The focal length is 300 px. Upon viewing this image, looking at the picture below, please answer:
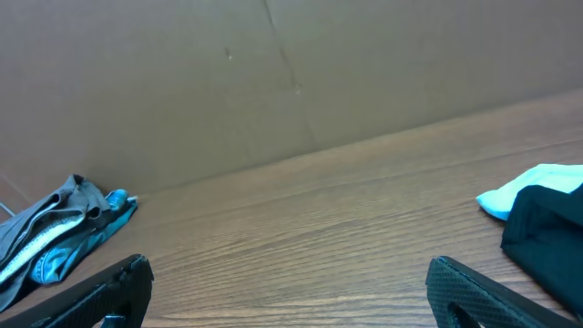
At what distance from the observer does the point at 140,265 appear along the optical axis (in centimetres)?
8.9

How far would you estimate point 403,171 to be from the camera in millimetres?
474

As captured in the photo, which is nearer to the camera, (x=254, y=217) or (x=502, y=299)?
(x=502, y=299)

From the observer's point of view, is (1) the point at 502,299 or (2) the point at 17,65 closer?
(1) the point at 502,299

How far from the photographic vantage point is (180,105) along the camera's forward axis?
0.640 m

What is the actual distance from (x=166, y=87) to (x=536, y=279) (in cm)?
65.5

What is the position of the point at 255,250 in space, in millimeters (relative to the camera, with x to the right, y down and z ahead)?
(-47, 124, 419)

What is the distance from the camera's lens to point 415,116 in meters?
0.602

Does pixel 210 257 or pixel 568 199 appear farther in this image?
pixel 210 257

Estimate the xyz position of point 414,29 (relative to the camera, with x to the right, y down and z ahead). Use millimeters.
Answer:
(227, -240, 528)

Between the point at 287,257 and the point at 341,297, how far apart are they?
0.098 meters

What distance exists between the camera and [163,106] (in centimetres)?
64.5

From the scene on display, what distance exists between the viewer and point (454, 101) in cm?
58.0

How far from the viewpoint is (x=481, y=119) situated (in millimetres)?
545

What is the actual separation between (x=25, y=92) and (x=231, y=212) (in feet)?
1.858

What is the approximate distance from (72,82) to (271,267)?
60.6 cm

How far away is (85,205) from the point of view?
570 mm

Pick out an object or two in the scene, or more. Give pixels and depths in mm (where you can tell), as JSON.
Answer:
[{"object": "light blue garment", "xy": [523, 186]}, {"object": "brown cardboard wall", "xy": [272, 82], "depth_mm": 598}, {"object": "black shirt", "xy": [547, 238], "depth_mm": 264}]
